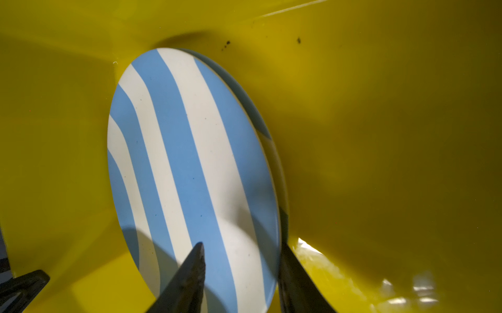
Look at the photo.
Sideways, where's the blue-striped plate at pixel (190, 178) compared to the fingertips (cm)?
Answer: 3.5 cm to the left
How far does the hand have to reach forward to get level with the blue-striped plate at pixel (190, 178) (cm)?
Answer: About 4.2 cm
